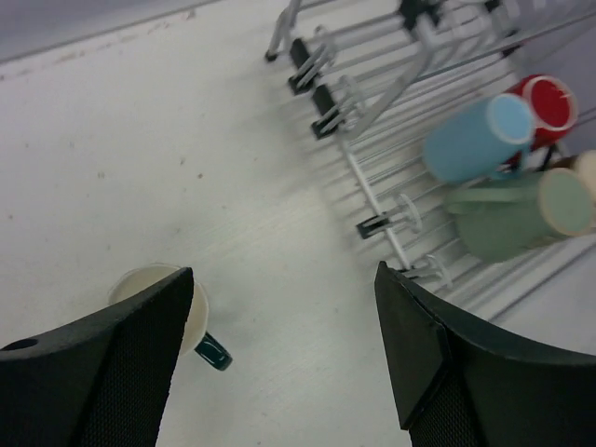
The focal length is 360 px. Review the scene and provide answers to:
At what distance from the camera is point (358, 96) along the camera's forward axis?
0.352 meters

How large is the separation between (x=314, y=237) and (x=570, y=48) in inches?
19.80

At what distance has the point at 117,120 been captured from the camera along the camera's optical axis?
0.422 metres

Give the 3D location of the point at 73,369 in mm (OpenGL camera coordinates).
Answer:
(-47, -29, -74)

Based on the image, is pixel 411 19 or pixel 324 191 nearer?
pixel 411 19

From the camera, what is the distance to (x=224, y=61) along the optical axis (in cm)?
46.6

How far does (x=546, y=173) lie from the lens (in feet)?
1.206

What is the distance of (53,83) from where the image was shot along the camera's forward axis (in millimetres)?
411

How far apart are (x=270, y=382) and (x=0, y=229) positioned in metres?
0.333

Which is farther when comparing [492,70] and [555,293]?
[492,70]

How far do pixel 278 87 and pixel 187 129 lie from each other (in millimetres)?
133

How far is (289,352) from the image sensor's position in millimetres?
428

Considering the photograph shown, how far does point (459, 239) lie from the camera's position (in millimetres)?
508

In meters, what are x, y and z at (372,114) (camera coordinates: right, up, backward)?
(0.063, 0.103, -0.332)

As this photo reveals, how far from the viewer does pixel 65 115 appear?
16.09 inches

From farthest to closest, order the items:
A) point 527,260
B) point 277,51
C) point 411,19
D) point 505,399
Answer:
point 527,260 > point 277,51 > point 411,19 > point 505,399

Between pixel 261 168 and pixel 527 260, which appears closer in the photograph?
pixel 261 168

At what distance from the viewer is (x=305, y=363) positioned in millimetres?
431

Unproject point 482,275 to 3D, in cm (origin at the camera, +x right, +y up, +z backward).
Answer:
(25.3, -6.9, -51.1)

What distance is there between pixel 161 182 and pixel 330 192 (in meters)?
0.207

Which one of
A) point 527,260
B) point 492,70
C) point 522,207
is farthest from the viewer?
point 492,70

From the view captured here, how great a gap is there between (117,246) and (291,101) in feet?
0.914

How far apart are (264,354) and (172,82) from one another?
34.7 centimetres
